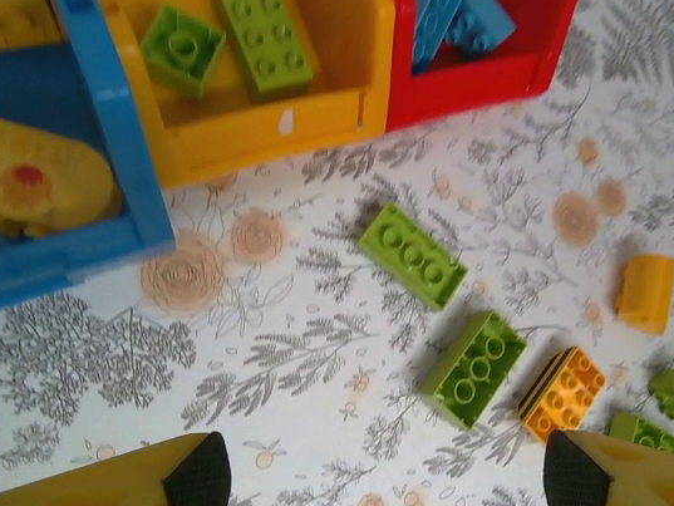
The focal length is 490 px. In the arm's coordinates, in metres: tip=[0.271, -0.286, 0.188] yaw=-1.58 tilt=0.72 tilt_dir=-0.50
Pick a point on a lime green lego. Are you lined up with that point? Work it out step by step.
Lime green lego: at (471, 369)
Going straight down, the gripper lands at: (255, 396)
Gap right in the picture ≈ 0.116 m
Gap up in the picture ≈ 0.011 m
Picture right, in the arm's axes = (cos(yaw), sin(yaw)) = (cos(-1.58), sin(-1.58)) = (-0.009, -1.000)
Picture up, in the arm's axes = (-sin(yaw), cos(yaw)) = (1.000, -0.009)
Move = gap right * picture right + gap up * picture up = 0.116 * (-0.009, -1.000) + 0.011 * (1.000, -0.009) = (0.010, -0.116) m
New position = tip + move = (0.271, -0.286) + (0.010, -0.116) = (0.281, -0.402) m
Distance to move = sqrt(0.010^2 + (-0.116)^2) = 0.116 m
Lined up (within 0.02 m)? 0.116 >= 0.02, so no
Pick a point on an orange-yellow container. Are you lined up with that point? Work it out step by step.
Orange-yellow container: at (220, 133)
Going straight down, the gripper lands at: (255, 396)
Gap right in the picture ≈ -0.025 m
Gap up in the picture ≈ 0.119 m
Picture right, in the arm's axes = (cos(yaw), sin(yaw)) = (cos(-1.58), sin(-1.58)) = (-0.009, -1.000)
Picture up, in the arm's axes = (-sin(yaw), cos(yaw)) = (1.000, -0.009)
Move = gap right * picture right + gap up * picture up = -0.025 * (-0.009, -1.000) + 0.119 * (1.000, -0.009) = (0.119, 0.024) m
New position = tip + move = (0.271, -0.286) + (0.119, 0.024) = (0.390, -0.262) m
Distance to move = sqrt(0.119^2 + 0.024^2) = 0.121 m
Lined up (within 0.02 m)? 0.121 >= 0.02, so no
